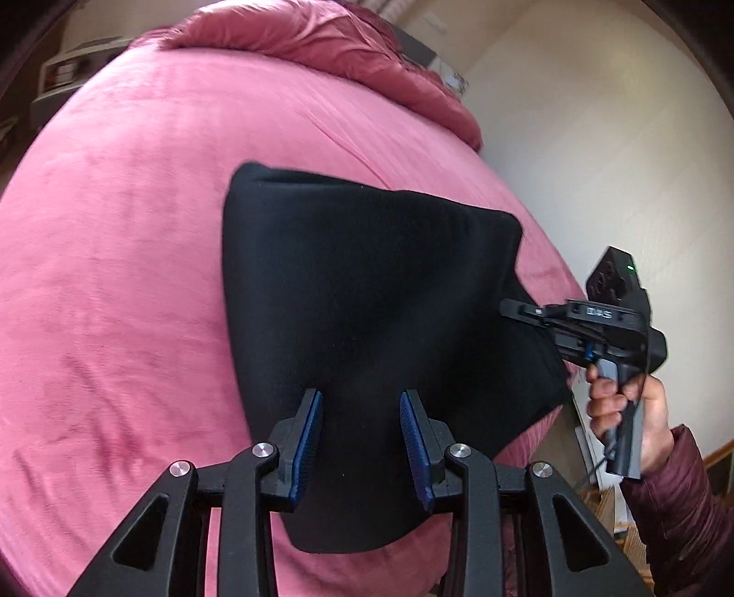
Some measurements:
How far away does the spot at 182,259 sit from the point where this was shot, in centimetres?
It's 17 centimetres away.
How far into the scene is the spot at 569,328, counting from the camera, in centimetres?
Maybe 21 centimetres.
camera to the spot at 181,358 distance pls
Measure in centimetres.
It's about 14 centimetres away.
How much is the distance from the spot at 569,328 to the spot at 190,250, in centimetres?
My estimate is 32 centimetres.
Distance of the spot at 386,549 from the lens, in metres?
0.15 metres, roughly.
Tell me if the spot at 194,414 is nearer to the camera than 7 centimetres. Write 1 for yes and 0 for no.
0
